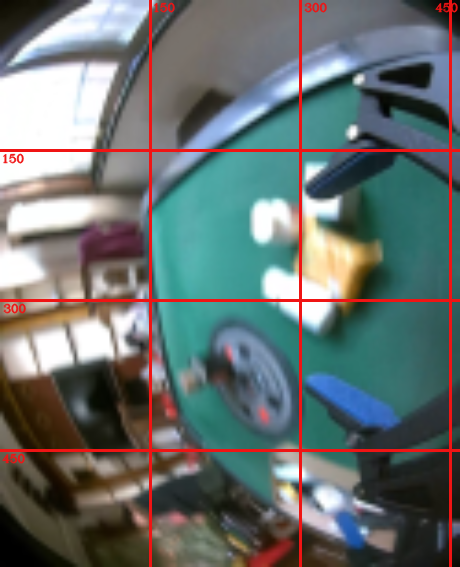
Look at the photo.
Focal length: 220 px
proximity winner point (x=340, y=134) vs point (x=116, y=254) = Point (x=340, y=134).
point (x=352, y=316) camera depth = 196 millimetres.
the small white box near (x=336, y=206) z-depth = 145 millimetres.
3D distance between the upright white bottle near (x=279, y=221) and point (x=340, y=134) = 118 millimetres.
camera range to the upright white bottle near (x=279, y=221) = 186 millimetres.
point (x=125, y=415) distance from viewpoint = 983 millimetres.
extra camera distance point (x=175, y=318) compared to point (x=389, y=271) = 377 millimetres.
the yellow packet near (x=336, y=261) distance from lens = 173 millimetres.
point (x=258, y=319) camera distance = 302 millimetres.
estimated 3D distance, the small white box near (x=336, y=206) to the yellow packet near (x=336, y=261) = 49 millimetres.
